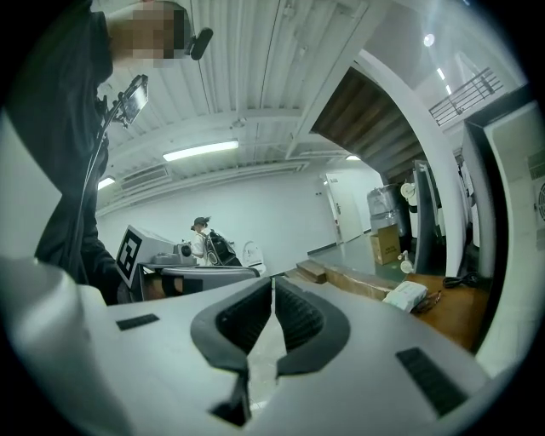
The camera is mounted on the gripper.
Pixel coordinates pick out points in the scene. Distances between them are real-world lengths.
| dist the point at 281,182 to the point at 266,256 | 1.90 m |
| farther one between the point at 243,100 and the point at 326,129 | the point at 326,129 |
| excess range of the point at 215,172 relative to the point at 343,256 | 0.38 m |
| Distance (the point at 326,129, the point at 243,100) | 1.56 m |
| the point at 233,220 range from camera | 2.96 m |
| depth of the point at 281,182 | 3.31 m |
